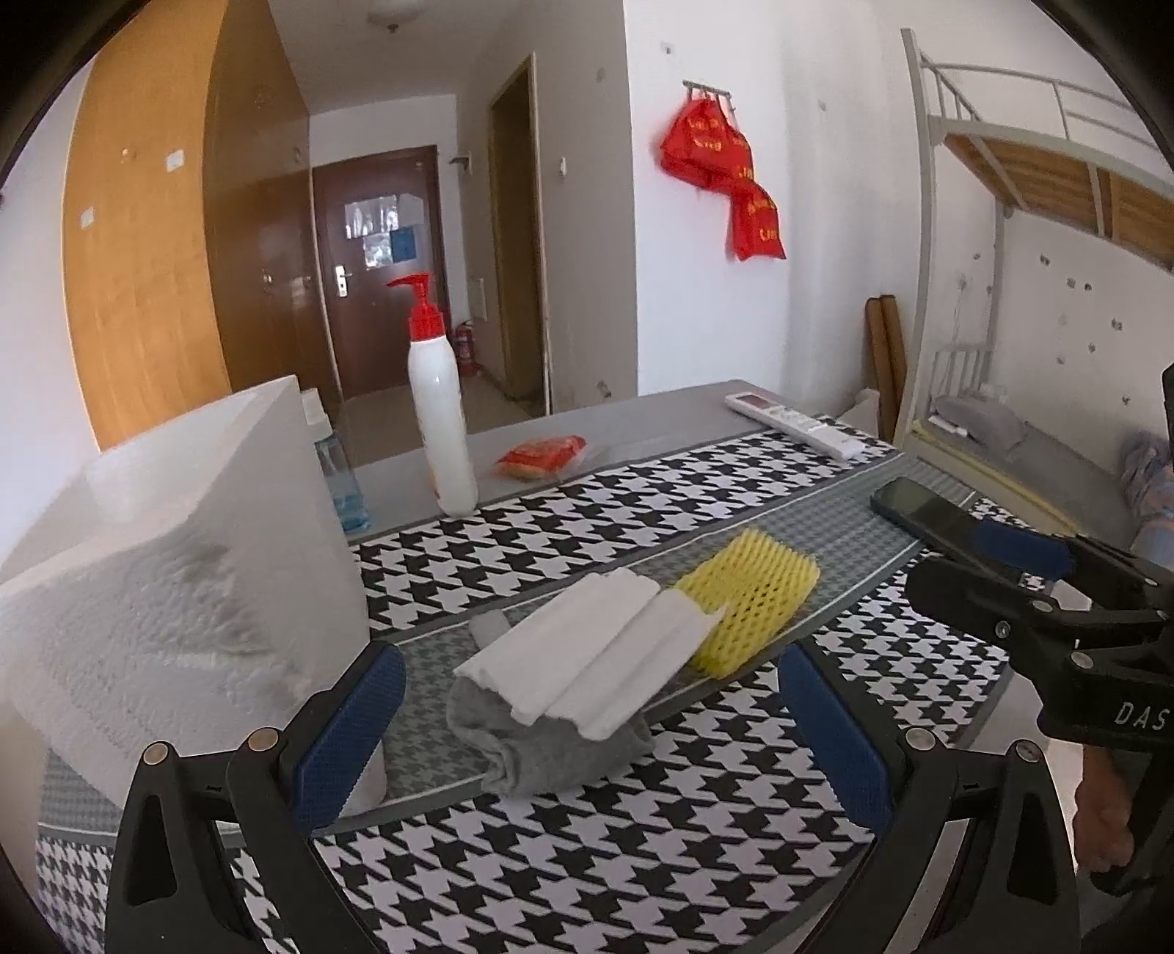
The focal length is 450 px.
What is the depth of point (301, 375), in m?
1.886
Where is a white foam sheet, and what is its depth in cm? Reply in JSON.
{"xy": [595, 654], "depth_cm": 18.6}
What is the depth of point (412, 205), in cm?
267.0
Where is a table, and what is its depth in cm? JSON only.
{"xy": [646, 419], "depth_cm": 51.0}
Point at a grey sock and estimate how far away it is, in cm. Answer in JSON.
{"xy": [544, 742], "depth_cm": 16.6}
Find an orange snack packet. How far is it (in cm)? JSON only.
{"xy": [544, 456], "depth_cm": 39.0}
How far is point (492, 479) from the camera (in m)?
0.403
